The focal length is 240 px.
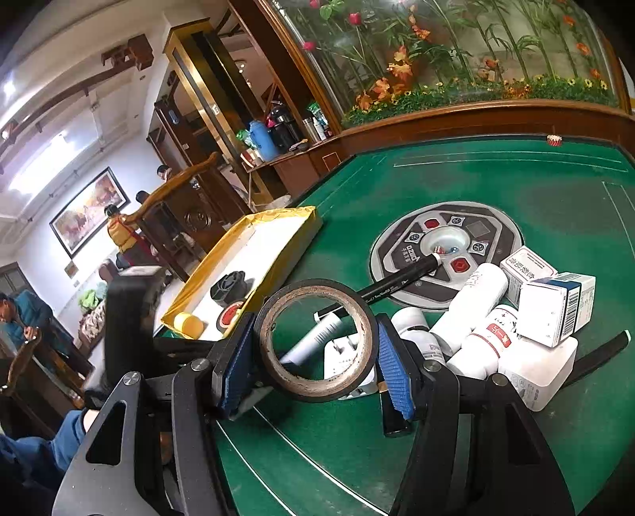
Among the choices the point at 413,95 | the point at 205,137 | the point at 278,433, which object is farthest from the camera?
the point at 205,137

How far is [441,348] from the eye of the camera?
0.512ft

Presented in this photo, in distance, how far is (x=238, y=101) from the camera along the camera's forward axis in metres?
2.28

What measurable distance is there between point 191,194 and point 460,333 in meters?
0.98

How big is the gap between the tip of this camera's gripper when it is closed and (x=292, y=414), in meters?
0.12

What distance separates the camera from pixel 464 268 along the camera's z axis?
0.23 m

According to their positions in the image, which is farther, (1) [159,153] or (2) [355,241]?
(1) [159,153]

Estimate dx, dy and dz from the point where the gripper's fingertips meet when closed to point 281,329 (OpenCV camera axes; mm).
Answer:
(-40, 46, 150)

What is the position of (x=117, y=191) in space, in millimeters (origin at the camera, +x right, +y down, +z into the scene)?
(-3900, -1352, 3539)

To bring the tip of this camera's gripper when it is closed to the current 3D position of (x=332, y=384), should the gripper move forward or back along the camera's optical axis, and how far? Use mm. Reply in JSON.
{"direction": "back", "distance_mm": 32}

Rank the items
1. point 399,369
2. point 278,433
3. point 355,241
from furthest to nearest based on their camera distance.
point 355,241 → point 278,433 → point 399,369

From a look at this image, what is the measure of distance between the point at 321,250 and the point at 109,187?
5.27 m

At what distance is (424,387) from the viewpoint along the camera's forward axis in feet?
0.21

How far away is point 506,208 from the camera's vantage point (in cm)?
25.5

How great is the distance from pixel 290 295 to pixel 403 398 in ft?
0.22

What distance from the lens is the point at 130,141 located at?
353.6cm

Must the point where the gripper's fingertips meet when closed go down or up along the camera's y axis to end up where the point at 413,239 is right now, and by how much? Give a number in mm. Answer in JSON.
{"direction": "up", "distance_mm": 63}

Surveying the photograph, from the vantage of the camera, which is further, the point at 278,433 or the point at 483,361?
the point at 278,433

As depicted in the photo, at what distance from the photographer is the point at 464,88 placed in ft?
2.78

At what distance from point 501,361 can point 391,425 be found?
3.46 inches

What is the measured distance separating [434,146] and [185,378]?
0.67m

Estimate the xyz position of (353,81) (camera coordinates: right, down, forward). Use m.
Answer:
(0.246, -1.139, 1.252)

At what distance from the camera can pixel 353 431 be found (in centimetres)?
15.4

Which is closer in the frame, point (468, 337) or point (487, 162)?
point (468, 337)

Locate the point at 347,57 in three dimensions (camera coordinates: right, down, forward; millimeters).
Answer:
(203, -1262, 1136)

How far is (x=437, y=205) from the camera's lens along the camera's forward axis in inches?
13.24

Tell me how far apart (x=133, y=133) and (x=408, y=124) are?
524.2 centimetres
